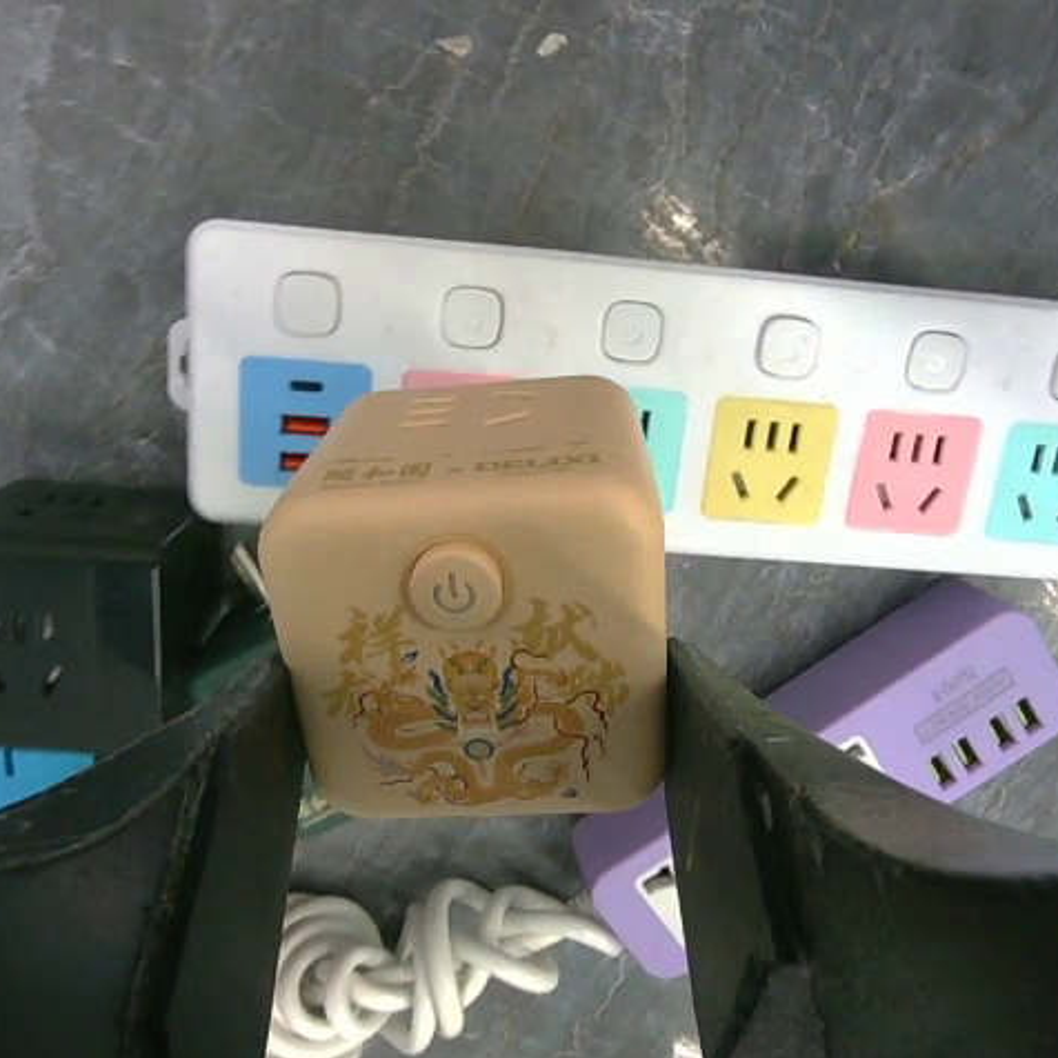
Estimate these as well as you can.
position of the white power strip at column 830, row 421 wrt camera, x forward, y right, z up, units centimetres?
(23.6, 9.0, 3.2)
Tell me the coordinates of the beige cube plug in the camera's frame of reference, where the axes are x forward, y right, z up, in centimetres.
(11.6, -0.4, -0.1)
